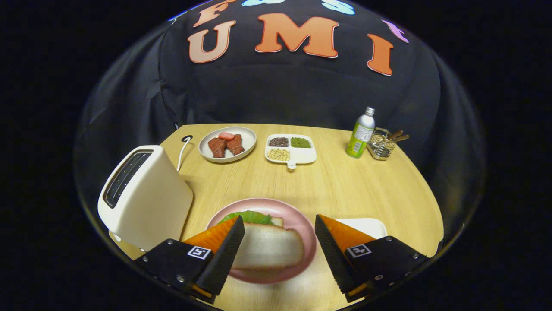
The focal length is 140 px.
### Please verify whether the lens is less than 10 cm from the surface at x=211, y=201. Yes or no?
No.

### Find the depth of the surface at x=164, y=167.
18.0 cm.

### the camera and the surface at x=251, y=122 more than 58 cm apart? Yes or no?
Yes.

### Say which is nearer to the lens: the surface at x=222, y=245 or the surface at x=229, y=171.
The surface at x=222, y=245.

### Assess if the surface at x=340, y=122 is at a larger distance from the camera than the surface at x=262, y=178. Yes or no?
Yes.

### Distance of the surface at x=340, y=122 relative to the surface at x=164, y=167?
73.1 cm.

